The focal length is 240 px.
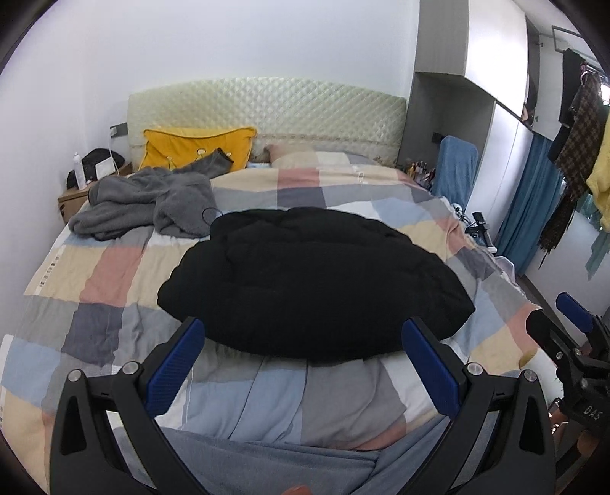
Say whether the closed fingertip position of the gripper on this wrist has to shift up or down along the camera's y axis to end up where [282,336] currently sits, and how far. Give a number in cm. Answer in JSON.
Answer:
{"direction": "down", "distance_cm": 8.4}

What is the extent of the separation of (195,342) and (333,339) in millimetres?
254

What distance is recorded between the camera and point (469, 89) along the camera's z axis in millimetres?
920

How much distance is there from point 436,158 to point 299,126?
108.7cm

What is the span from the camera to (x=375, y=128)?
1.274 m

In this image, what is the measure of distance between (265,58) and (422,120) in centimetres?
109.9

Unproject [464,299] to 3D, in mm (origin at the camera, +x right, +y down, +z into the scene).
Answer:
(320, 96, 374)

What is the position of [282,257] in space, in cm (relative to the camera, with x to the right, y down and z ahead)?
(-3.0, 1.1, 34.8)

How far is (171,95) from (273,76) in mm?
583

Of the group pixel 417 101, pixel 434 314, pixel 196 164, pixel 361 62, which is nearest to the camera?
pixel 434 314

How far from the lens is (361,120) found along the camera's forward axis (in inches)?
48.68

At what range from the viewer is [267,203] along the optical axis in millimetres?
807

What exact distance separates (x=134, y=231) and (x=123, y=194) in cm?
17.6

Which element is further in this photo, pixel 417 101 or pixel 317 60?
pixel 417 101

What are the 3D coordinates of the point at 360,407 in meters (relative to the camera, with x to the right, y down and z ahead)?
(0.089, 0.240, 0.292)

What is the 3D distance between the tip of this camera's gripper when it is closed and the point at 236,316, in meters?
0.199

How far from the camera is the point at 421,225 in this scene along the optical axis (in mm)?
790

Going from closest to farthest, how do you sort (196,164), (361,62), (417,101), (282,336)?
(282,336)
(196,164)
(361,62)
(417,101)

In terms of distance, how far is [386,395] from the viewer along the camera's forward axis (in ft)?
1.034

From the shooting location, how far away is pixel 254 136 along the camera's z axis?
1107 mm

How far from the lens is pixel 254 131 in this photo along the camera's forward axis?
109.6 centimetres

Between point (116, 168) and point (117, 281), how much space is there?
1033 millimetres

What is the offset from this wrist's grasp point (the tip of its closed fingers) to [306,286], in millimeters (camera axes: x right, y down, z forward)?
(6, 14, 192)

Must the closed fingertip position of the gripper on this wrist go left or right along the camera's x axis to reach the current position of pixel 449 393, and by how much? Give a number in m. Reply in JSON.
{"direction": "right", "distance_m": 0.052}

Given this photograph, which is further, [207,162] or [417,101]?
[417,101]

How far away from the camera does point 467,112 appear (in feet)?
3.509

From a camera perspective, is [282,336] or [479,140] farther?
[479,140]
